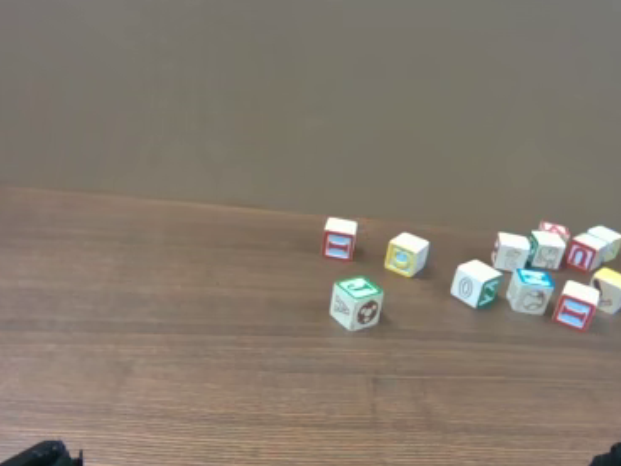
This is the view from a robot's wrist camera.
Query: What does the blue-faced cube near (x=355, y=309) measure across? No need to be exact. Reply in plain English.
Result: I'd put it at 4 cm.
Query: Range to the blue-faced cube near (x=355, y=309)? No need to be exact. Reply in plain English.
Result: Roughly 43 cm.
